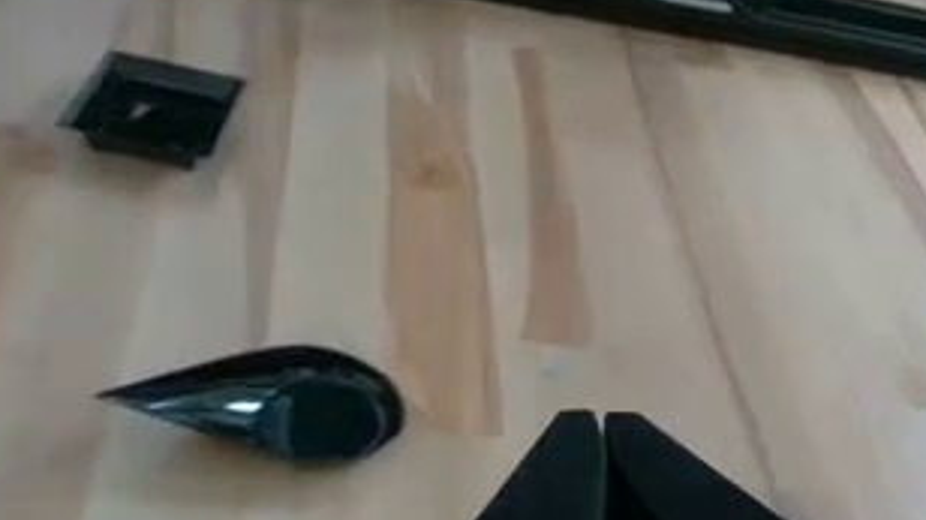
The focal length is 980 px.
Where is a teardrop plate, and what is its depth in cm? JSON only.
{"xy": [269, 407], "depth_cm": 31.7}
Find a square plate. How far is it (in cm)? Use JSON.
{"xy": [157, 109], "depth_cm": 41.9}
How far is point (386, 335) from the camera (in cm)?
37.4
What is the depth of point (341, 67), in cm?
49.9
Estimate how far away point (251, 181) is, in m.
0.42
